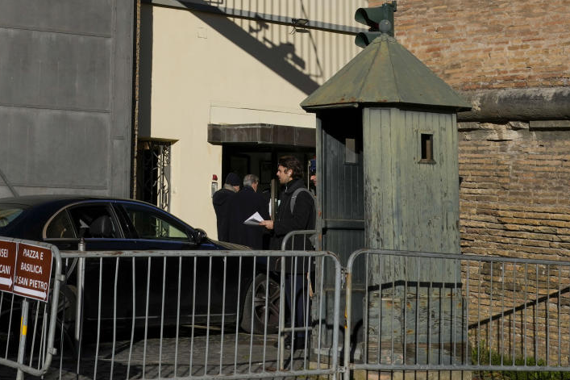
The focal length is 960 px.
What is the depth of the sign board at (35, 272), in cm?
612.1
